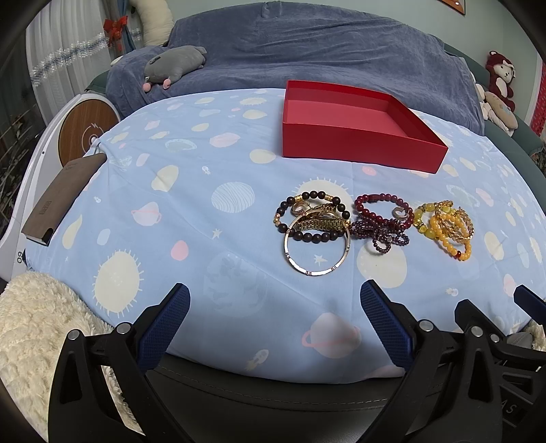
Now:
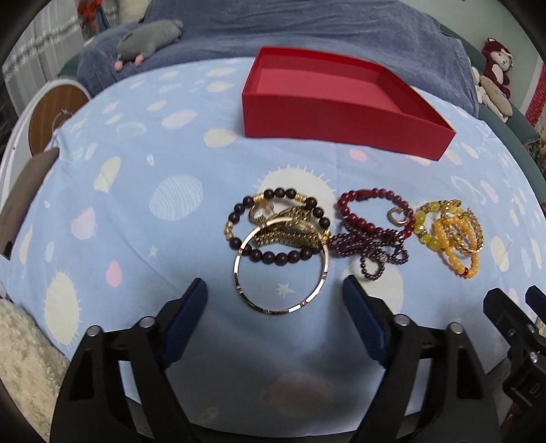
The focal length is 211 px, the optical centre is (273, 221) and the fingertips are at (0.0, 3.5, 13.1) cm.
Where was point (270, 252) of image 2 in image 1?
[308, 233]
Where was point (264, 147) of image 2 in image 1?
[298, 164]
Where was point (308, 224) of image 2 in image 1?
[334, 214]
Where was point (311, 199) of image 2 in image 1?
[336, 198]
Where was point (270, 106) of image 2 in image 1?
[303, 133]
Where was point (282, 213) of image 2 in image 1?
[316, 207]
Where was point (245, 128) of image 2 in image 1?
[283, 150]
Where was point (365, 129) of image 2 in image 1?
[375, 150]
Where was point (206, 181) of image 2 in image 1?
[256, 187]
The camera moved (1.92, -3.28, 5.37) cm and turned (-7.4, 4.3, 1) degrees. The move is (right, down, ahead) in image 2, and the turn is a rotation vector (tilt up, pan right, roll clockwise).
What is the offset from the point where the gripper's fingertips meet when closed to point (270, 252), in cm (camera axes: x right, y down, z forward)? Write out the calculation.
Same point in image 1: (308, 233)
Lens distortion: small
Without the rotation = (308, 233) rotated by (7.4, -4.3, -1) degrees = (292, 205)
Disparity in y = 205 − 252 = -47 px
Pixels from centre = 205 − 221 = -16 px
Depth = (focal length × move down − pixels from centre × move ahead) ÷ disparity = (211 × (-3.28) − (-16) × 5.37) ÷ (-47) = (-692.08 − (-85.92)) ÷ (-47) = -606.16 ÷ (-47) = 12.9 cm
Right of the camera = (x − centre x) × depth ÷ focal length = (270 − 273) × 12.9 ÷ 211 = -0.2 cm
Down from the camera = (y − centre y) × depth ÷ focal length = (252 − 221) × 12.9 ÷ 211 = 1.9 cm
From the fingertips = (right, down, depth) − fingertips = (-0.2, 1.9, 12.9) − (0.0, 3.5, 13.1) = (-0.2, -1.6, -0.2) cm
Would closing now pinch that exact spot? maybe
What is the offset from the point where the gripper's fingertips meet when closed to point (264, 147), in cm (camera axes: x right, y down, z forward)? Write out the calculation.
Same point in image 1: (298, 164)
Lens distortion: small
Without the rotation = (298, 164) rotated by (7.4, -4.3, -1) degrees = (282, 134)
Disparity in x = 282 − 264 = 18 px
Pixels from centre = 282 − 273 = 9 px
Depth = (focal length × move right − pixels from centre × move ahead) ÷ disparity = (211 × 1.92 − 9 × 5.37) ÷ 18 = (405.12 − 48.33) ÷ 18 = 356.79 ÷ 18 = 19.8 cm
Right of the camera ≈ -0.9 cm
Down from the camera ≈ -7.3 cm
From the fingertips = (right, down, depth) − fingertips = (-0.9, -7.3, 19.8) − (0.0, 3.5, 13.1) = (-0.9, -10.8, 6.7) cm
Would closing now pinch that exact spot? no
